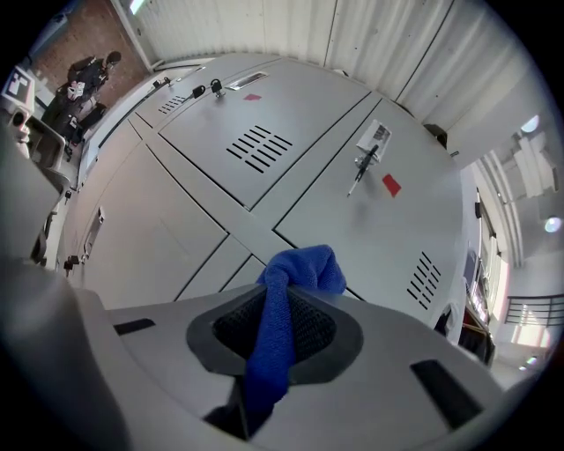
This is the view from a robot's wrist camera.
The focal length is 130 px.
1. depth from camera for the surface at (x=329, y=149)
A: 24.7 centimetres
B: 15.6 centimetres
B
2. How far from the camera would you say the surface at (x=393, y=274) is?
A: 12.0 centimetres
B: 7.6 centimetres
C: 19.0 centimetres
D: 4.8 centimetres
A
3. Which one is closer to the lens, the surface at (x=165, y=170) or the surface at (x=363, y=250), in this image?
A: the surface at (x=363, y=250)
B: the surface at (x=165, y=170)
A
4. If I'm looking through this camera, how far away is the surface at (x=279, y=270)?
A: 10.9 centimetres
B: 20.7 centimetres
A
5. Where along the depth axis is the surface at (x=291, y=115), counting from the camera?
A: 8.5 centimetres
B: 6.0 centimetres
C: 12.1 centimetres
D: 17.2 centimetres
D
